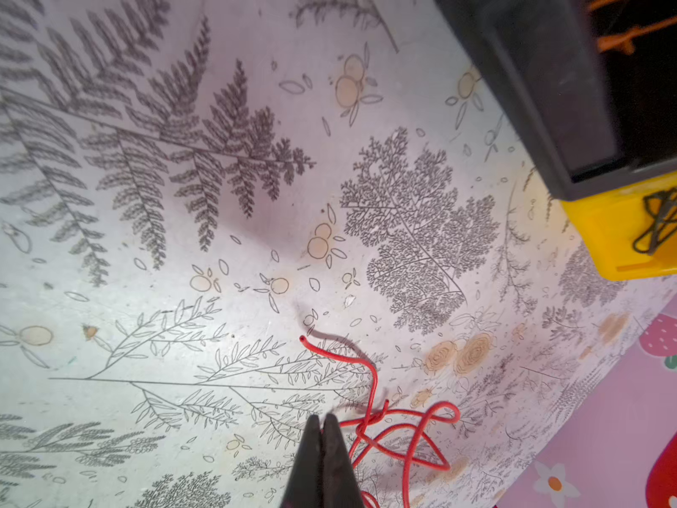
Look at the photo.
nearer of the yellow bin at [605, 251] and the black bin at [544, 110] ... The black bin
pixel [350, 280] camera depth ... 14.9 centimetres
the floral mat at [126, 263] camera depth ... 9.8 centimetres
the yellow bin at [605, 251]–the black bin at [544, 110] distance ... 12.8 centimetres
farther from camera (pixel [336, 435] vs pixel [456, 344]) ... Pixel [456, 344]
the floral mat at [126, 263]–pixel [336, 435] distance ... 9.0 centimetres
